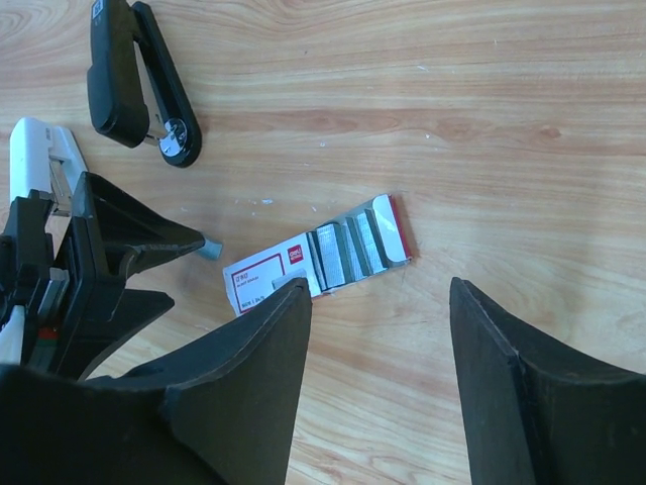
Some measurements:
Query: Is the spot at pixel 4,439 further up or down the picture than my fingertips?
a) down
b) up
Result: a
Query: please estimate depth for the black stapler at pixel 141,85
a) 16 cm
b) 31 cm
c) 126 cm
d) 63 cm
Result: b
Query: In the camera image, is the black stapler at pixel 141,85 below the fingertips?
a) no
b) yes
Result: a
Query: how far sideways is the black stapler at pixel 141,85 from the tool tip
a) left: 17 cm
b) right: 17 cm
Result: a
